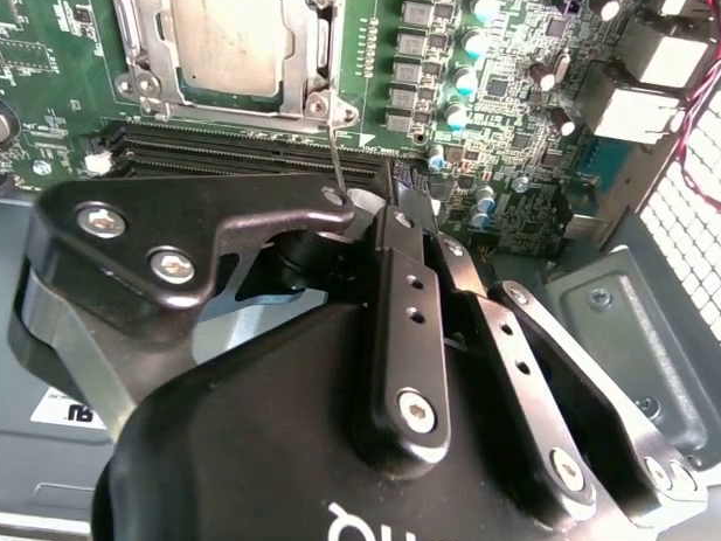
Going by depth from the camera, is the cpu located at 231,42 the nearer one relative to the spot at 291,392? no
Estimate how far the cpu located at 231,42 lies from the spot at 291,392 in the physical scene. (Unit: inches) A straight line from the spot at 291,392 to the cpu located at 231,42 would be 6.0 inches long.
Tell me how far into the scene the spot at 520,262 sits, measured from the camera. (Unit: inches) The estimated depth of the spot at 520,262 from the camera is 9.6 inches.
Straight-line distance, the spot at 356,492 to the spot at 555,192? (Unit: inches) In the real scene, the spot at 356,492 and the spot at 555,192 are separated by 7.6 inches, point to point.
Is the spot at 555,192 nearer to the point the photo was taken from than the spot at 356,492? no
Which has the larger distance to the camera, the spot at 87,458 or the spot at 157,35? Between the spot at 157,35 and the spot at 87,458, the one that lies farther from the camera is the spot at 157,35.
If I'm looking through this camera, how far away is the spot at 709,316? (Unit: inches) The depth of the spot at 709,316 is 5.4 inches.
